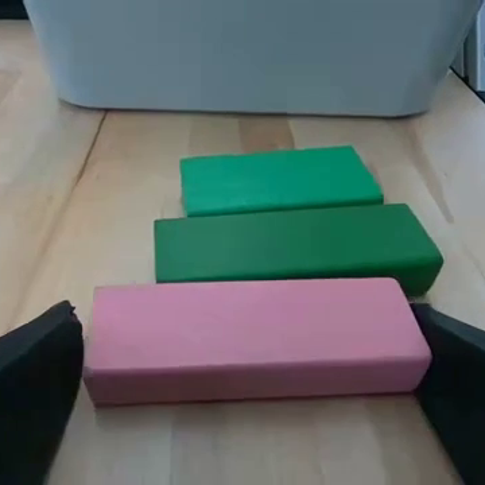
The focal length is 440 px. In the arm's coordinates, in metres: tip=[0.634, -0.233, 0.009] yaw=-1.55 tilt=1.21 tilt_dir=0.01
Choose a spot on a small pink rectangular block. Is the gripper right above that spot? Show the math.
Small pink rectangular block: pixel (255, 340)
Going straight down, the gripper lands at: (244, 322)
Error right in the image ≈ 0.001 m
Error up in the image ≈ -0.012 m
Image right, in the arm's axes = (cos(yaw), sin(yaw)) = (cos(-1.55), sin(-1.55)) = (0.021, -1.000)
Image up, in the arm's axes = (-sin(yaw), cos(yaw)) = (1.000, 0.021)
Move = error right × image right + error up × image up = 0.001 × (0.021, -1.000) + (-0.012) × (1.000, 0.021) = (-0.012, -0.001) m
Goal = tip + move = (0.634, -0.233) + (-0.012, -0.001) = (0.622, -0.234) m
Length of the move = √((-0.012)² + (-0.001)²) = 0.012 m
Lined up (within 0.02 m)? 0.012 < 0.02, so yes
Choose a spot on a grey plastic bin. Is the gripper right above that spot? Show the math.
Grey plastic bin: pixel (241, 61)
Going straight down, the gripper lands at: (244, 322)
Error right in the image ≈ 0.004 m
Error up in the image ≈ 0.112 m
Image right, in the arm's axes = (cos(yaw), sin(yaw)) = (cos(-1.55), sin(-1.55)) = (0.021, -1.000)
Image up, in the arm's axes = (-sin(yaw), cos(yaw)) = (1.000, 0.021)
Move = error right × image right + error up × image up = 0.004 × (0.021, -1.000) + 0.112 × (1.000, 0.021) = (0.112, -0.002) m
Goal = tip + move = (0.634, -0.233) + (0.112, -0.002) = (0.746, -0.235) m
Length of the move = √(0.112² + (-0.002)²) = 0.112 m
Lined up (within 0.02 m)? 0.112 ≥ 0.02, so no
